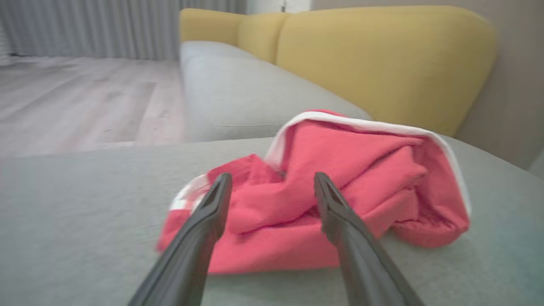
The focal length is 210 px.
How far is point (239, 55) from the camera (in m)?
1.42
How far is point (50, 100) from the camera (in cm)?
131.8
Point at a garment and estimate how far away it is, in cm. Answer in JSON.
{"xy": [388, 162], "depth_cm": 15.2}
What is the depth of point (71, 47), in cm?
254.6
